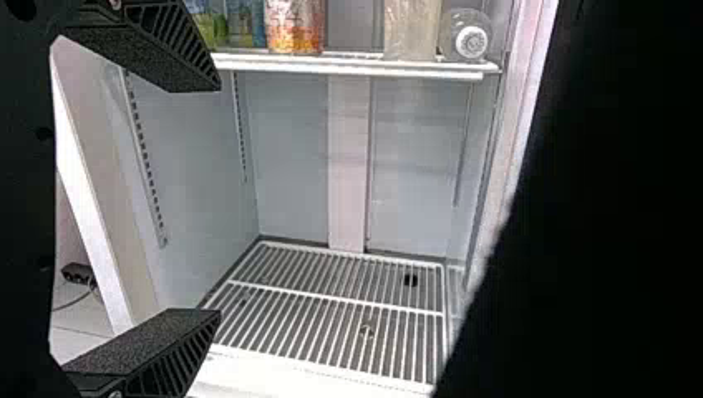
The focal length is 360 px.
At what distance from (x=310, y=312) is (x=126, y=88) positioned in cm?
47.2

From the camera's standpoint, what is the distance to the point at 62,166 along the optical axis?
43.1cm

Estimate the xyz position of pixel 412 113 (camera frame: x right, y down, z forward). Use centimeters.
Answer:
(11.1, -16.9, 72.7)

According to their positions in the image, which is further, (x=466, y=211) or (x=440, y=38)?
(x=466, y=211)

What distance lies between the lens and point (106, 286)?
0.50 meters

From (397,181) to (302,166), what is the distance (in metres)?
0.22

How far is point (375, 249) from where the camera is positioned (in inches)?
34.48

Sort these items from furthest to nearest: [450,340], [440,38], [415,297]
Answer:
[415,297] > [450,340] > [440,38]

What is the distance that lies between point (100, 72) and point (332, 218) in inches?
20.73

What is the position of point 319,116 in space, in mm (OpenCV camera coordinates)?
(-81, -171, 765)

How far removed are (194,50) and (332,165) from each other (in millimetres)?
636

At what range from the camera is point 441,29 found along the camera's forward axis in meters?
0.40

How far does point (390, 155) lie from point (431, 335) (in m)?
0.37

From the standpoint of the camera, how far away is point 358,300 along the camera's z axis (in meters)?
0.72

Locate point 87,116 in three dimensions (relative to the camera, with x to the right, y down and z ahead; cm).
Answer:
(-31.9, -9.5, 42.2)

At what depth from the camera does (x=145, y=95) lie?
0.50 m

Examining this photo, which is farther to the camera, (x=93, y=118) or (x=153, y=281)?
(x=153, y=281)

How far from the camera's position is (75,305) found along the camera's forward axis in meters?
1.13

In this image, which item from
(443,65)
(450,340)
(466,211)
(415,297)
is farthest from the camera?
(415,297)

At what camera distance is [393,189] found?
2.639ft

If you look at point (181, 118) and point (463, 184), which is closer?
point (181, 118)

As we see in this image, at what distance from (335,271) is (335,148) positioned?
273 millimetres

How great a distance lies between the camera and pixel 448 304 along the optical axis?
683 millimetres
